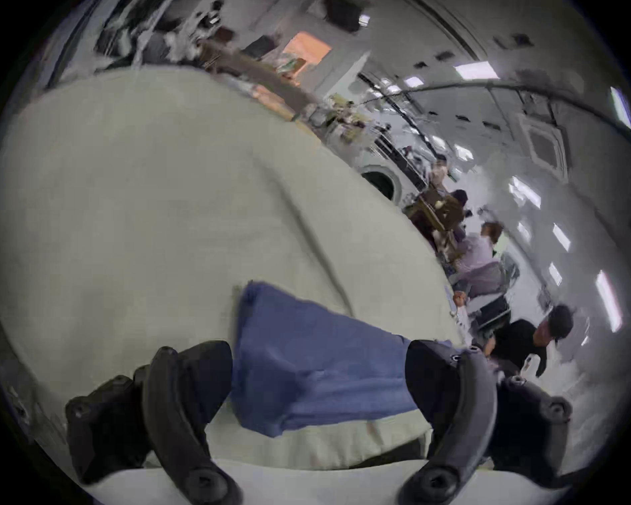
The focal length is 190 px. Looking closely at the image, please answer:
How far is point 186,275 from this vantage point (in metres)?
0.13

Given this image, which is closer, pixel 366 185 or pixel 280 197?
pixel 280 197

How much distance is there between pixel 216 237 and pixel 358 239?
0.27 metres

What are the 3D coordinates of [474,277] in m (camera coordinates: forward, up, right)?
(1.147, -0.191, 1.246)

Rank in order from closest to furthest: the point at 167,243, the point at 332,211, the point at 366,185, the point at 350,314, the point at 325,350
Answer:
the point at 167,243
the point at 325,350
the point at 350,314
the point at 332,211
the point at 366,185

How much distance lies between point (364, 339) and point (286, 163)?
1.090ft

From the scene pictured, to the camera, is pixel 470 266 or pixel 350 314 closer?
pixel 350 314

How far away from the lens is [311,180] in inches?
14.99

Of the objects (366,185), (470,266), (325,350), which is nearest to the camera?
(325,350)

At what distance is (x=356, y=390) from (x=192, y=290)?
0.19 metres

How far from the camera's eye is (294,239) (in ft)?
0.78

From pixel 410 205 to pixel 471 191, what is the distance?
5793mm

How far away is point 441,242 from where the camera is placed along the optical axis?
1.50 metres

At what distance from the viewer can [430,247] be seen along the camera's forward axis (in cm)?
115.4

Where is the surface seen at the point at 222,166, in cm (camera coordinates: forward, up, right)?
(21.8, 11.5, -12.3)

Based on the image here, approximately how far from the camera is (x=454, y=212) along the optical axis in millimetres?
1393

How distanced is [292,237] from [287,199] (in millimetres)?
71

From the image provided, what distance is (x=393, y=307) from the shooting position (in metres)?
0.32

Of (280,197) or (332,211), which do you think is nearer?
(280,197)

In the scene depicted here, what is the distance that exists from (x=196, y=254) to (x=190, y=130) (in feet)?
0.71

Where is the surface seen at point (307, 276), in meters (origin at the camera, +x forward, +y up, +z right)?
(0.219, -0.027, -0.009)

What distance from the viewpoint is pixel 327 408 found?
0.14m

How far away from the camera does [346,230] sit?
0.35 meters
